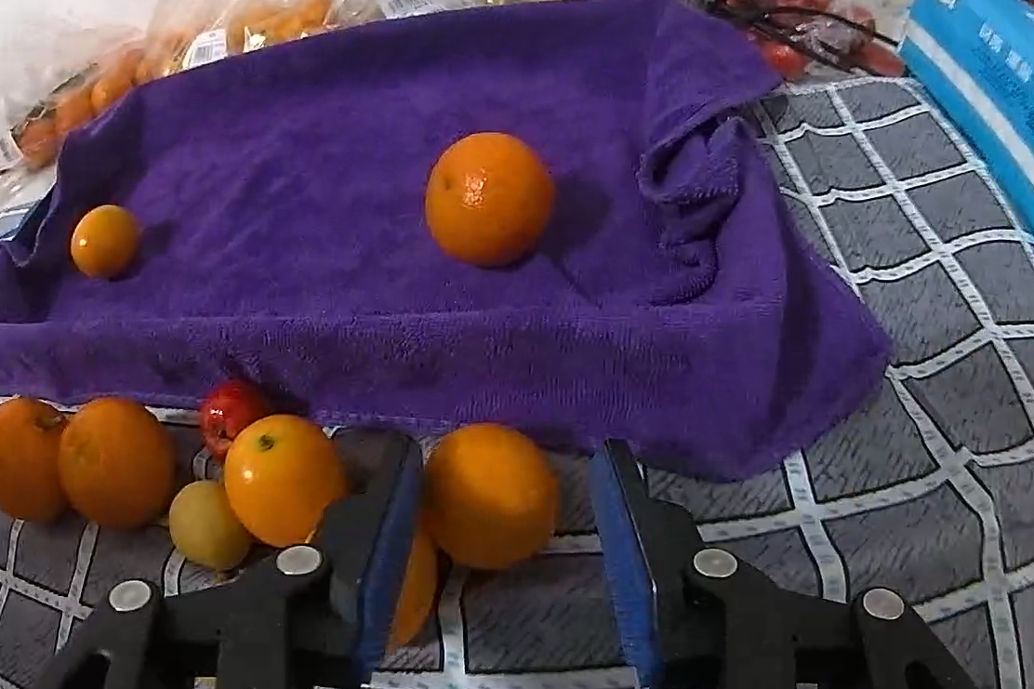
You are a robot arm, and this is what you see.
Input: How much jaw opening does the orange at (491, 193) require? Answer in a sentence.
Output: Side to side, the width of the orange at (491, 193) is about 4.0 cm.
Input: Can you tell how far the red fruit at (232, 404) is from the camera? Answer in a sentence.
Output: Judging by eye, the red fruit at (232, 404) is 14.5 cm from the camera.
